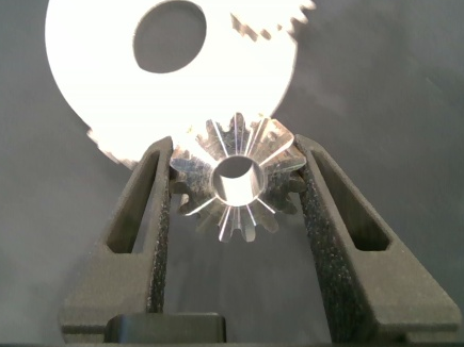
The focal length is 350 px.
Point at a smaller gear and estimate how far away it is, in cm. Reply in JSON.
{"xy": [224, 183], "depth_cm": 11.2}
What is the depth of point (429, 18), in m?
0.197
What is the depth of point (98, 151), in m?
0.210
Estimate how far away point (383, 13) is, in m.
0.199
